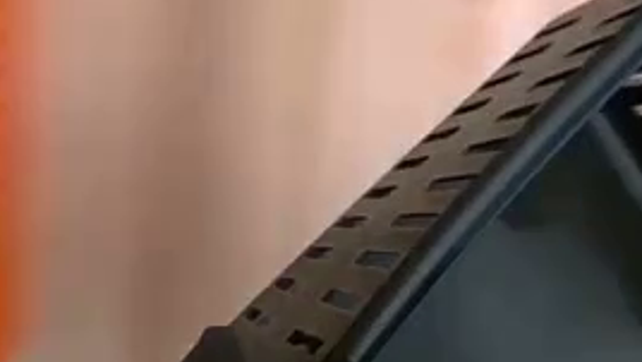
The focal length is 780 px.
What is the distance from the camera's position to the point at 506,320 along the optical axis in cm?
14.8

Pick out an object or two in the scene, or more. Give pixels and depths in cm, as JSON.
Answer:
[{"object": "black basket", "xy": [636, 192], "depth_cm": 16.8}]

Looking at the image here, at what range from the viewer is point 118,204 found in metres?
0.208

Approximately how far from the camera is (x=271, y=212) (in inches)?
9.22

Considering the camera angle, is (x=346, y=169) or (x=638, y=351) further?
(x=346, y=169)

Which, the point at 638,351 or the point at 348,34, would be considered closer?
the point at 638,351

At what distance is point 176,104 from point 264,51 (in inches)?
1.26

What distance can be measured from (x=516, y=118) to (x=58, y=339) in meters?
0.137

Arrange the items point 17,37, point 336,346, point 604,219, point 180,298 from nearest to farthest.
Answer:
point 336,346 < point 604,219 < point 17,37 < point 180,298

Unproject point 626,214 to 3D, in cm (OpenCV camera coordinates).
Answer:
(6.0, 0.7, 16.6)

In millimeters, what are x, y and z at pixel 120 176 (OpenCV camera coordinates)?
(-55, -1, 208)

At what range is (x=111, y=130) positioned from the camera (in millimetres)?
206

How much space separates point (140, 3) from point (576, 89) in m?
0.142

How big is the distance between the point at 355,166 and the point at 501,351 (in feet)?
0.359

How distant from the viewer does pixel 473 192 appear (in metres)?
0.093

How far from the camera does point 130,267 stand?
210 mm

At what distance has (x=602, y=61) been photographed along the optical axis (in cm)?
10.1

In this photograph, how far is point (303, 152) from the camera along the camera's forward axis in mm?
239
